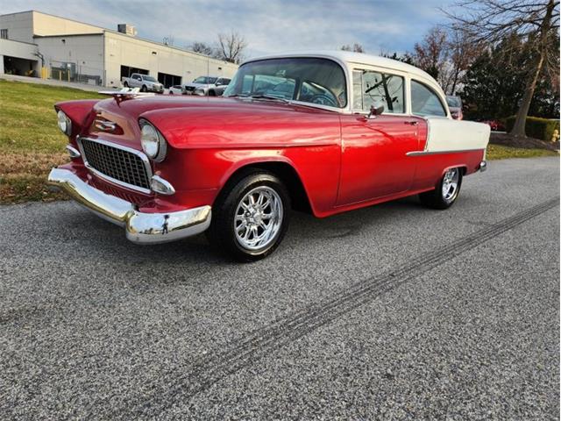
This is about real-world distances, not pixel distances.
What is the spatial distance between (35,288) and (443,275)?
9.28ft

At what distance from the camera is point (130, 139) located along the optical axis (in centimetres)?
291

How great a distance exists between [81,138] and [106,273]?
128cm

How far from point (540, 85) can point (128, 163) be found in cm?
3092

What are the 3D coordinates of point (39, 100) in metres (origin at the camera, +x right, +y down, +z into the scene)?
(-8.37, -3.83, 15.01)

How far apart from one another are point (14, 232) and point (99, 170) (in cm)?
88

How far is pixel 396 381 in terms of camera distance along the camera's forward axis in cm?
202

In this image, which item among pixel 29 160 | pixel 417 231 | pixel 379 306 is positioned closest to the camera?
pixel 379 306

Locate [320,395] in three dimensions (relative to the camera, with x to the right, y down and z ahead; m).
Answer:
(0.17, 0.80, 1.88)

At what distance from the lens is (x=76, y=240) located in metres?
3.37

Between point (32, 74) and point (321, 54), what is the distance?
58.3m

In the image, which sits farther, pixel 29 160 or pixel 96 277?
pixel 29 160

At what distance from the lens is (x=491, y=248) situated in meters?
4.07

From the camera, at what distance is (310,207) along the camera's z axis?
11.4 feet

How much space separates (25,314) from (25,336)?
0.23 m

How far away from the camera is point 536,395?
2012mm

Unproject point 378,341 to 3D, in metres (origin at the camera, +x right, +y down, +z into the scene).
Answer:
(0.53, 0.71, 2.33)

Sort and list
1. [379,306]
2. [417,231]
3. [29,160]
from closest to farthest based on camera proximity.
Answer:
[379,306], [417,231], [29,160]

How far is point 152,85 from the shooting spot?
98.9ft

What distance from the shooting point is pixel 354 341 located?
91.0 inches

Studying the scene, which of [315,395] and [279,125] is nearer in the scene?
[315,395]

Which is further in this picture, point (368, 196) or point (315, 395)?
point (368, 196)

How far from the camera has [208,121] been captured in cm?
273
